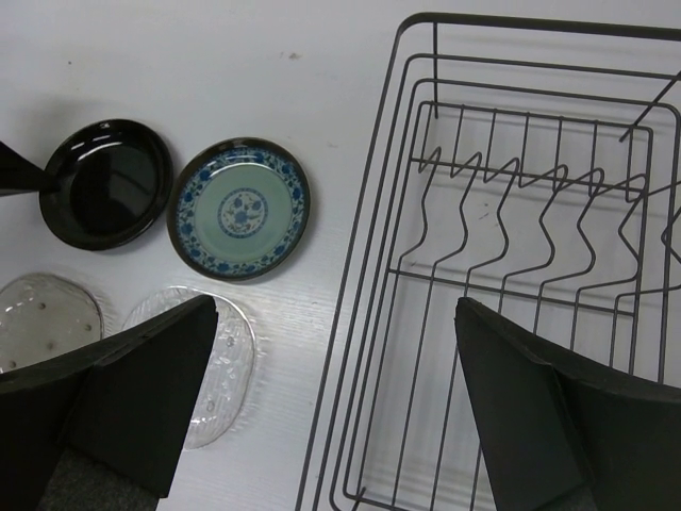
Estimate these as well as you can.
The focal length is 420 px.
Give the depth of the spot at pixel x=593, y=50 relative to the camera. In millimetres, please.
Around 417 mm.
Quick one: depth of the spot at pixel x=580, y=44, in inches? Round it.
17 in or so.
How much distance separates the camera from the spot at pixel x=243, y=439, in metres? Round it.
I'd say 0.39 m.
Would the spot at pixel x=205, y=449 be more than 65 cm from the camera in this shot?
nope
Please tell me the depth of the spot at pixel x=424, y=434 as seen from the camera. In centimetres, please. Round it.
Somewhere near 36 cm.
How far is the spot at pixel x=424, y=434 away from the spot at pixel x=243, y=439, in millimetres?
The distance is about 166 mm.
